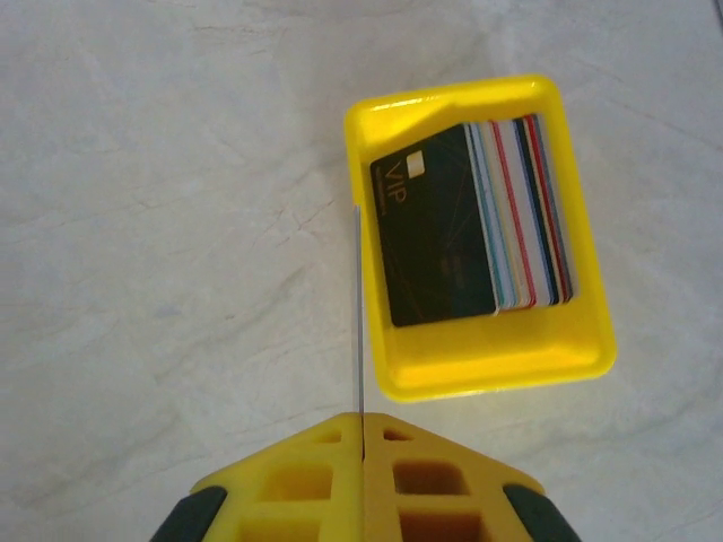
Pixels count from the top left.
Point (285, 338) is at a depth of 22.3 centimetres.
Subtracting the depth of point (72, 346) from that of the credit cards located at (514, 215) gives -4.3 centimetres.
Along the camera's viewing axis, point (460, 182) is 19.4 centimetres out.
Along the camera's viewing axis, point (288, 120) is 24.1 centimetres out.
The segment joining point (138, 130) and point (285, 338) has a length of 14.4 centimetres.
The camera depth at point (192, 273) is 23.2 centimetres.
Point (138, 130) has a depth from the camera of 24.7 centimetres.
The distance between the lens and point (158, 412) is 22.2 centimetres.
